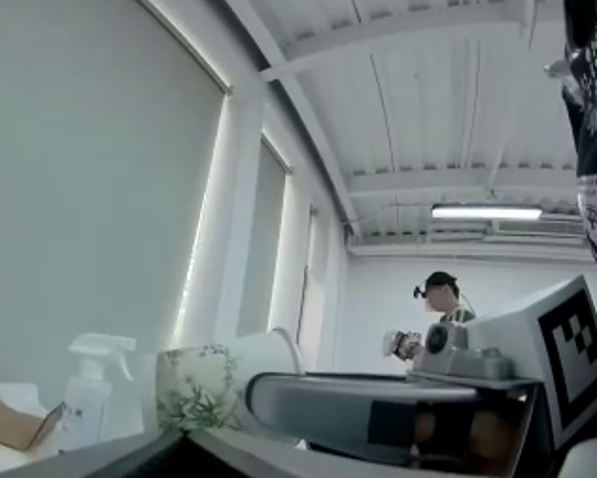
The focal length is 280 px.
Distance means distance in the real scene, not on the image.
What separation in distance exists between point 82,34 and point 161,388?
4.409ft

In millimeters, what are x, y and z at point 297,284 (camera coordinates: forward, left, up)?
(2475, -1, -380)

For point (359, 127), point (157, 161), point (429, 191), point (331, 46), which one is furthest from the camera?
point (429, 191)

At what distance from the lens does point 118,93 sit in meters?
0.974

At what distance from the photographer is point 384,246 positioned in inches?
164.69

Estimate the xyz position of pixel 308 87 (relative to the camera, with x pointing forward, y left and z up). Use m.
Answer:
(2.297, -0.140, 1.199)

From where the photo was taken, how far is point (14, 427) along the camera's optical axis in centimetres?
26.0

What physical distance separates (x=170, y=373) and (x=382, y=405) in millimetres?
101

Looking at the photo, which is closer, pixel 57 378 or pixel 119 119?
pixel 57 378

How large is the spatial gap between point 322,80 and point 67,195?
2071 mm

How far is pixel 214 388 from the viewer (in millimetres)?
128

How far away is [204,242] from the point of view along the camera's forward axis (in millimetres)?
1436

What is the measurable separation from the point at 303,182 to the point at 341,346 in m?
2.278

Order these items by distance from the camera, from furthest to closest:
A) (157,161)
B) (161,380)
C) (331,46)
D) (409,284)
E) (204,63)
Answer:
1. (409,284)
2. (331,46)
3. (204,63)
4. (157,161)
5. (161,380)

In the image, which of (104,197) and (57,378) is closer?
(57,378)

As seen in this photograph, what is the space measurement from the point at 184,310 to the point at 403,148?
2651mm

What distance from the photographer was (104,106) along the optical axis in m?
0.910

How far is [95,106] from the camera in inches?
34.04

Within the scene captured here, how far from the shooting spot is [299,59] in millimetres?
1828

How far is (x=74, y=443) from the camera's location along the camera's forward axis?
0.211 metres

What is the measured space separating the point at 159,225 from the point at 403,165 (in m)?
2.818

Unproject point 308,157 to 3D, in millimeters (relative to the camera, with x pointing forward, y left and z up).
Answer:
(2823, -117, 767)

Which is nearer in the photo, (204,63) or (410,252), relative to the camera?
(204,63)
